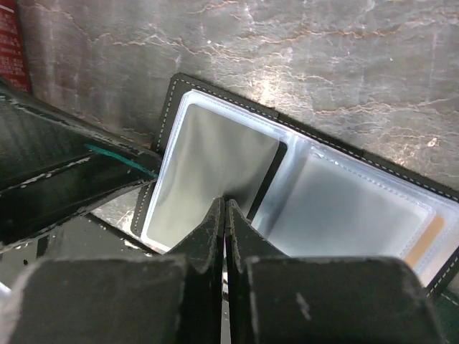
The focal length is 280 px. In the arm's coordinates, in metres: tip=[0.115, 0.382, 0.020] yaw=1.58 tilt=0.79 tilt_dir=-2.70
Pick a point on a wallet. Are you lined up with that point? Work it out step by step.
Wallet: at (323, 197)
Spot straight below the gripper: (229, 202)
Gap right in the picture ≈ 0.049 m
Gap up in the picture ≈ 0.008 m
Picture right, in the arm's axes = (cos(yaw), sin(yaw)) = (cos(1.58), sin(1.58)) = (-0.009, 1.000)
Picture up, in the arm's axes = (-sin(yaw), cos(yaw)) = (-1.000, -0.009)
Move = gap right * picture right + gap up * picture up = 0.049 * (-0.009, 1.000) + 0.008 * (-1.000, -0.009) = (-0.008, 0.049) m
New position = tip + move = (0.115, 0.382) + (-0.008, 0.049) = (0.107, 0.431) m
Length of the move = sqrt((-0.008)^2 + 0.049^2) = 0.050 m
Lined up (within 0.02 m)? 0.050 >= 0.02, so no
